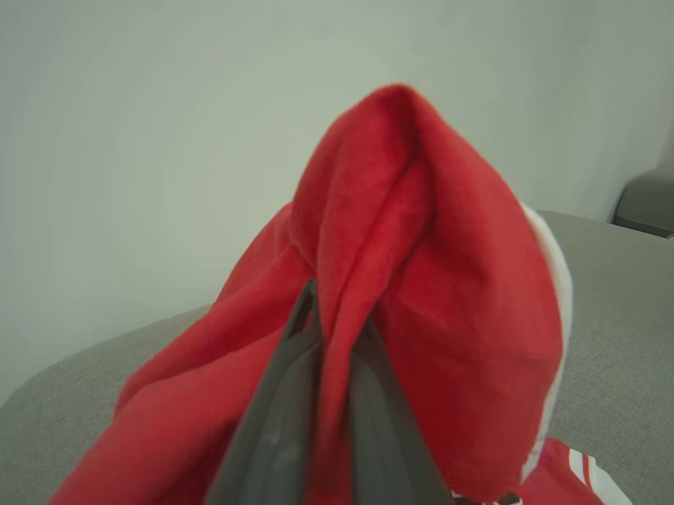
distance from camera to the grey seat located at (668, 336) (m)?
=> Approximately 0.329 m.
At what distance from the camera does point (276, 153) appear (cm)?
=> I'd estimate 45.2 cm.
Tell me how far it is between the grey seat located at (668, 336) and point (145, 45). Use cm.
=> Straight line: 58.4 cm.
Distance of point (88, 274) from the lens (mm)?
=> The camera is 380 mm from point (88, 274).
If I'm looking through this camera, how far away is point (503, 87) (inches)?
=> Approximately 26.0 in.
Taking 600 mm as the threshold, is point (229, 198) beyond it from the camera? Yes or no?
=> no
